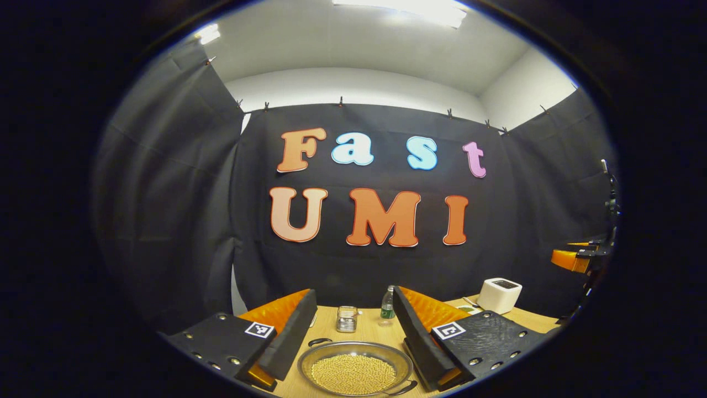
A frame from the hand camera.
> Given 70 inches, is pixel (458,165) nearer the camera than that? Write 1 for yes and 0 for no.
1
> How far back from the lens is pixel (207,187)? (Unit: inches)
29.7 inches
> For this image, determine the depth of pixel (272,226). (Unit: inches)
34.7 inches
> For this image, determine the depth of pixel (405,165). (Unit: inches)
36.5 inches
